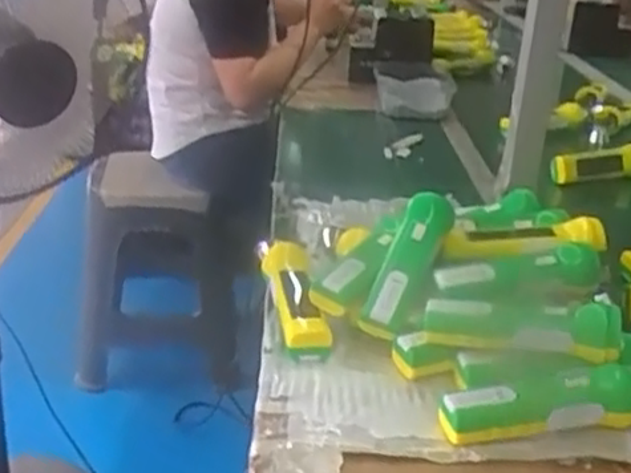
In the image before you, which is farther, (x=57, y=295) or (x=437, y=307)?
(x=57, y=295)

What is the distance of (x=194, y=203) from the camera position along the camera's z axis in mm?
1882

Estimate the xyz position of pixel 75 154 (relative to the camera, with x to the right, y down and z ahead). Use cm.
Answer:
(-64.6, -22.0, 228.8)

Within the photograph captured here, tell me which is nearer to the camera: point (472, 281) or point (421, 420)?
point (421, 420)

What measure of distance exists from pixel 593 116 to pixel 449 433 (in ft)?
3.963

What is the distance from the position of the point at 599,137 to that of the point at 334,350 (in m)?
1.026

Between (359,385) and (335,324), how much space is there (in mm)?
83

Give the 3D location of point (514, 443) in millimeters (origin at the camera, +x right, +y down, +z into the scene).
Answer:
(156, 162, 667)

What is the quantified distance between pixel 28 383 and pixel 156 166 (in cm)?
64.0

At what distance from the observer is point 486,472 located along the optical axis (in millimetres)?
646

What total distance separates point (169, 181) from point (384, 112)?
1.880 feet

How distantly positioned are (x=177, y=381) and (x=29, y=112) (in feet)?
3.433

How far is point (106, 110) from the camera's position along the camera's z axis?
256.9cm

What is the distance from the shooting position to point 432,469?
2.107 feet

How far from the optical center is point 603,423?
2.276 ft

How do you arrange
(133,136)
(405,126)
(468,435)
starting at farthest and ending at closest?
(133,136), (405,126), (468,435)

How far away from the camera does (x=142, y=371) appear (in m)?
2.058

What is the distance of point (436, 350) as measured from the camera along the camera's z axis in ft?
2.452

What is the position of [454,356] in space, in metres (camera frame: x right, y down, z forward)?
(0.121, 0.105, 0.740)

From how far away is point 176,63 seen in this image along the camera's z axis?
1.800 meters

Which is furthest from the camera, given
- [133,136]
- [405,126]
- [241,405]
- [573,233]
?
[133,136]

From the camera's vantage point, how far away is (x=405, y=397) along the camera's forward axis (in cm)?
71.0

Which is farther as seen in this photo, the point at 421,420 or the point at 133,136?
the point at 133,136
